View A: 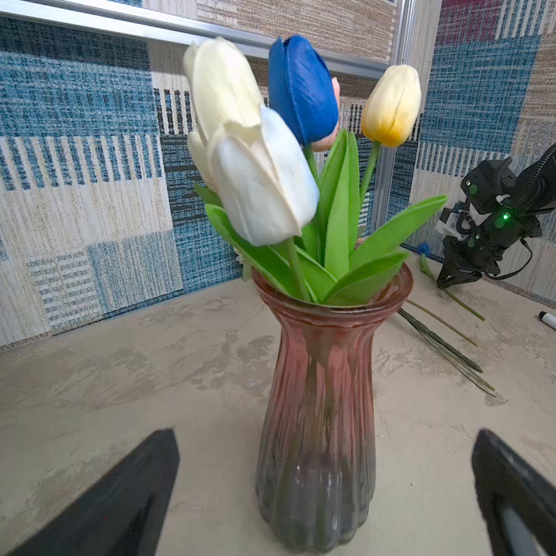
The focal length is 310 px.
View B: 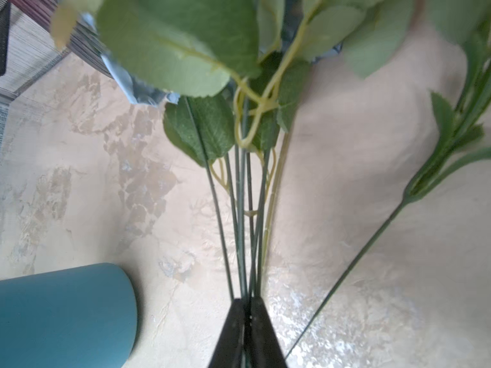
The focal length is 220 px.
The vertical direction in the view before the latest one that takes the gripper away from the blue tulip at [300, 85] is down.
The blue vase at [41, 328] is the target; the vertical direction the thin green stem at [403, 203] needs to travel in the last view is down.
